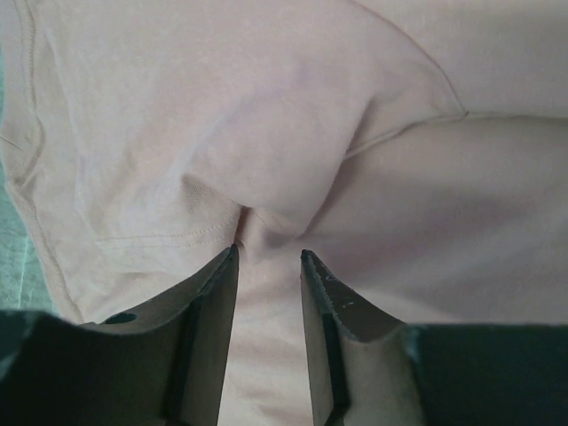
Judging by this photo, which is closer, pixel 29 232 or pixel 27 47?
pixel 27 47

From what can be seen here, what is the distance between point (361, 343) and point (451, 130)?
0.12m

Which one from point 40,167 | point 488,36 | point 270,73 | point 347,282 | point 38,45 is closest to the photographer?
point 488,36

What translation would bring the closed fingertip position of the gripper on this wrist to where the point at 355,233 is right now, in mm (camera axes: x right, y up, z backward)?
(39, 9, -9)

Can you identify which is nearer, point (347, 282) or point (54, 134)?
point (347, 282)

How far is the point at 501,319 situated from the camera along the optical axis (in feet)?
0.48

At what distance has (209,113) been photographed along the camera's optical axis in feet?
0.54

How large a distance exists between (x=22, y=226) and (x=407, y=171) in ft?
0.91

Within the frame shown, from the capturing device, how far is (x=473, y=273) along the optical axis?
0.471 feet

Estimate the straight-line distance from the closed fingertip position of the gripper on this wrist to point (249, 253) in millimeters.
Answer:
31

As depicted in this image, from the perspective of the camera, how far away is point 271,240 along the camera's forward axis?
0.17m

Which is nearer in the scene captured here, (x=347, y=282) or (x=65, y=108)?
(x=347, y=282)

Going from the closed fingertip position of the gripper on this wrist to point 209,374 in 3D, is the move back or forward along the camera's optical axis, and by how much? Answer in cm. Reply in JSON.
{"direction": "back", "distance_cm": 6.3}

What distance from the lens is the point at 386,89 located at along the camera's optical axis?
0.13 m

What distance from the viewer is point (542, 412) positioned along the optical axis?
0.03 metres

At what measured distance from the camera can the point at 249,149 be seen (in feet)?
0.45

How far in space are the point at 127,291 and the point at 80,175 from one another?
8.2cm

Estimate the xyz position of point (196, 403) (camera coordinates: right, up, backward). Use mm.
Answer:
(-19, -42, -76)

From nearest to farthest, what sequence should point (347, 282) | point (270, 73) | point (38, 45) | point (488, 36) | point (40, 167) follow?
1. point (488, 36)
2. point (270, 73)
3. point (347, 282)
4. point (38, 45)
5. point (40, 167)

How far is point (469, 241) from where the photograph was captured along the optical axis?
0.14 metres

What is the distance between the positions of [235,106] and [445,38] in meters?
0.09

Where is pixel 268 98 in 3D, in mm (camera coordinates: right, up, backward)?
(-6, 47, -139)

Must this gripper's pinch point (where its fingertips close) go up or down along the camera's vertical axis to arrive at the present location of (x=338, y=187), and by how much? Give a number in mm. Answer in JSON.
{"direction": "up", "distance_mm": 30}

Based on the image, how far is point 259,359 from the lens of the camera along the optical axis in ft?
0.69

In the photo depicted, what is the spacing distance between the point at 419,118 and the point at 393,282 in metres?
0.07

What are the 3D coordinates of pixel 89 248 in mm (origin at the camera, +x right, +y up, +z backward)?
(-133, -22, -236)
